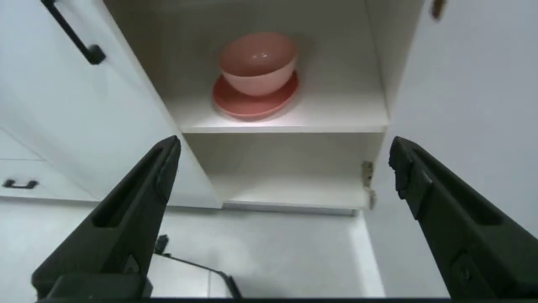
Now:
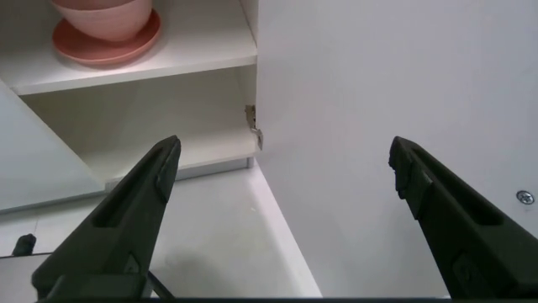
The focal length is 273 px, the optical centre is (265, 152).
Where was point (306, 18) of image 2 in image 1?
[457, 125]
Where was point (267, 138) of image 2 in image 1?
[381, 204]
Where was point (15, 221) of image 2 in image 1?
hidden
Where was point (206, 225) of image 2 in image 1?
[299, 265]
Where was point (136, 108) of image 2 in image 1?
[260, 139]
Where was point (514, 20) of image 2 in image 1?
out of view
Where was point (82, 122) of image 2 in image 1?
[216, 144]
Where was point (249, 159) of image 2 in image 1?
[355, 210]
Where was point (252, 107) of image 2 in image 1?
[370, 164]
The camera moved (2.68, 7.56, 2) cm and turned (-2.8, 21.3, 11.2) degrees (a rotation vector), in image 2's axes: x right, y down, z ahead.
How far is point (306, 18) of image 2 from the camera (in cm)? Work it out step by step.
Same point in image 1: (457, 125)
Lens distortion: small
With the camera's turn undone = (457, 125) rotated by (2.8, -21.3, -11.2) degrees = (325, 94)
Parallax in y = 94 - 18 = 76 px
Pixels from centre = 94 - 152 = -58 px
Depth = (focal length * move down - pixels from centre * move ahead) / parallax = (273 * 7.56 - (-58) * 2) / 76 = (2063.88 - (-116)) / 76 = 2179.88 / 76 = 28.7 cm
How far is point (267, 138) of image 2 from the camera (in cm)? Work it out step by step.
Same point in image 1: (381, 204)
Lens distortion: small
With the camera's turn undone = (381, 204) rotated by (2.8, -21.3, -11.2) degrees = (279, 175)
Parallax in y = 175 - 138 = 37 px
Pixels from centre = 175 - 152 = 23 px
Depth = (focal length * move down - pixels from centre * move ahead) / parallax = (273 * 7.56 - 23 * 2) / 37 = (2063.88 - 46) / 37 = 2017.88 / 37 = 54.5 cm
